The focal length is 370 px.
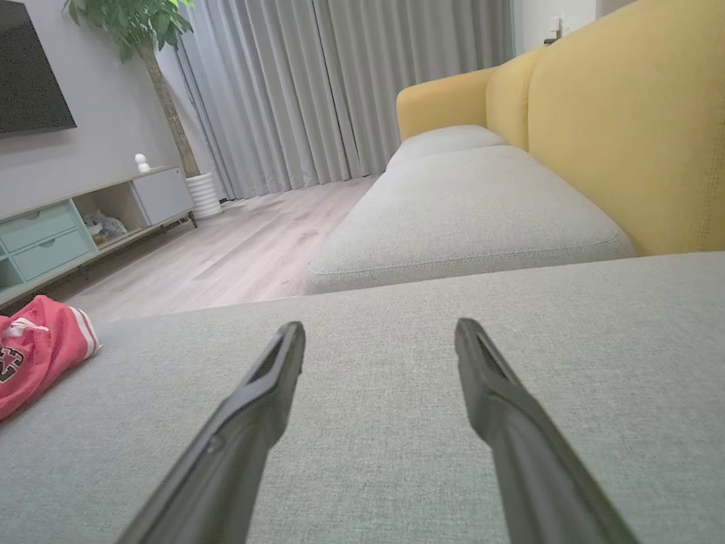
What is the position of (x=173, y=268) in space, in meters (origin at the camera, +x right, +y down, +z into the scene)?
(-1.074, -0.016, 2.152)

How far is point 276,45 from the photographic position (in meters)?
3.45

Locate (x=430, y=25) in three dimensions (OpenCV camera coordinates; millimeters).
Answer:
(566, -2031, 3187)

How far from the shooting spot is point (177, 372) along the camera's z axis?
0.36 m

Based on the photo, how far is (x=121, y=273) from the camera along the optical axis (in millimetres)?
2297

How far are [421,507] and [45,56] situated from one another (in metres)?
3.22

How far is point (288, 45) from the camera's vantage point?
3432 mm

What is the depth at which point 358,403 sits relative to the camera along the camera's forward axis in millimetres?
264

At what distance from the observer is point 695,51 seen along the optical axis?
47.3cm

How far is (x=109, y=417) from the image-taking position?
0.31 m

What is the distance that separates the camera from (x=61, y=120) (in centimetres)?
236.8

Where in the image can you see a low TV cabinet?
(41, 234)

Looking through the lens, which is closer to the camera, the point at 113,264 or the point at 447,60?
the point at 113,264

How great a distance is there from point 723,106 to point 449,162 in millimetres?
853

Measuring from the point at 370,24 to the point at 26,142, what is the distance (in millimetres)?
2638

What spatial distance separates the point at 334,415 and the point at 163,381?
0.624 feet

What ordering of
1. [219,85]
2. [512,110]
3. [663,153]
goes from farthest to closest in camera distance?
[219,85] > [512,110] > [663,153]

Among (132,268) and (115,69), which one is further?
(115,69)
